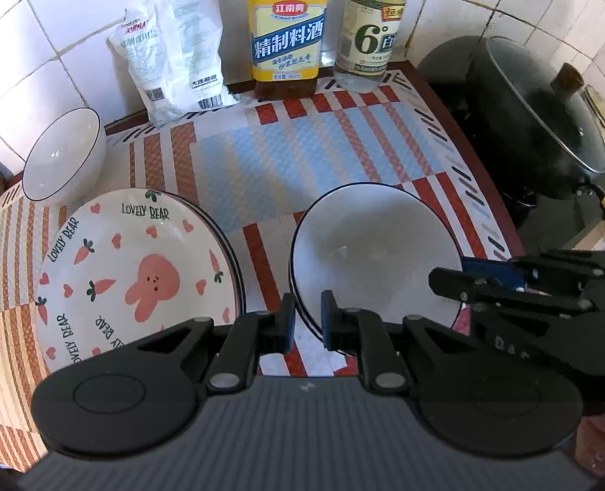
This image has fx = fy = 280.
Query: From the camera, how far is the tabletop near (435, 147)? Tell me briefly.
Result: That's 29.8 centimetres.
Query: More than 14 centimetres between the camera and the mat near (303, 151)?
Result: yes
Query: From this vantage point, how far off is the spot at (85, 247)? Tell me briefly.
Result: Depth: 20.1 centimetres.
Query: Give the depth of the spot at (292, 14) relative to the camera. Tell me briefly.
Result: Maybe 19.9 centimetres.
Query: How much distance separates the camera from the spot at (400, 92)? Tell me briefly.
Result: The camera is 32.6 centimetres from the spot at (400, 92).
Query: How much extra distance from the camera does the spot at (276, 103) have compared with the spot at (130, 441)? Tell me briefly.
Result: About 26.5 centimetres.
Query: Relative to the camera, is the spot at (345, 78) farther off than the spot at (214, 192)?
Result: yes
